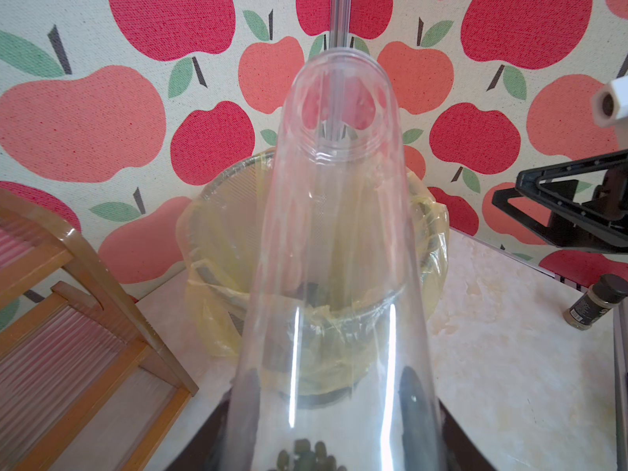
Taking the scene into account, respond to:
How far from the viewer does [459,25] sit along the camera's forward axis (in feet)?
1.593

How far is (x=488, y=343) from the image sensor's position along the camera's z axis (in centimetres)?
43.8

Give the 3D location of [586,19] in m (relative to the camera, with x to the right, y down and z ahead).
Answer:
(0.425, -0.314, 0.379)

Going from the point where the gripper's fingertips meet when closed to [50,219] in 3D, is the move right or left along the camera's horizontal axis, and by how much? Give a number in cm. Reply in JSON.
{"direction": "left", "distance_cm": 18.0}

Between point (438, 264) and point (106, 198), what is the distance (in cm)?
47.4

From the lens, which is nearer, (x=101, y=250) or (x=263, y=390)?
(x=263, y=390)

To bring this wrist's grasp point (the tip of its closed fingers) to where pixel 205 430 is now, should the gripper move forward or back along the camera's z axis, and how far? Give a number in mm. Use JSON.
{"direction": "back", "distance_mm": 27}

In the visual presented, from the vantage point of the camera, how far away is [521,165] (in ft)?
1.742

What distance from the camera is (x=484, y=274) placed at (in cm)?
54.1

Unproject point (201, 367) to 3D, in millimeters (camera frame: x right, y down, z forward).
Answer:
(-172, 189, 419)

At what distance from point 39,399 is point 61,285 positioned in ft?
0.575

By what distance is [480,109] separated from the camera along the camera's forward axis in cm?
52.8

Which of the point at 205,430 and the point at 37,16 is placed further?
the point at 37,16

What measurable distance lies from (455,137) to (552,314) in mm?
392

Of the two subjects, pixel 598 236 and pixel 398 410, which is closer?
pixel 398 410

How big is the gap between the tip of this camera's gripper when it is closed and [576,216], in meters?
0.225

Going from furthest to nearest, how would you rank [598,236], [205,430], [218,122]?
[218,122], [598,236], [205,430]

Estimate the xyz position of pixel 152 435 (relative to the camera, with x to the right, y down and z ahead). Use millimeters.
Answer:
(-201, 235, 348)

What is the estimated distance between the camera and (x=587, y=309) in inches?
16.90

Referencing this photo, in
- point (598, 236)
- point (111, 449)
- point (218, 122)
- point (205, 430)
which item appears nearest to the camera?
point (205, 430)

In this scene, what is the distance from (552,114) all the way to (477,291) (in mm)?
340

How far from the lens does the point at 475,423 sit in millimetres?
362

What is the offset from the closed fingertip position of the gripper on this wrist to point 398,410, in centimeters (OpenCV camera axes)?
(4.6, 5.0, 6.1)

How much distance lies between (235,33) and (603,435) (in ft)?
2.682

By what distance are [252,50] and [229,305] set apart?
50.1cm

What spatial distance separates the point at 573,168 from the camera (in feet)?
0.638

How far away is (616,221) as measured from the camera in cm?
17.6
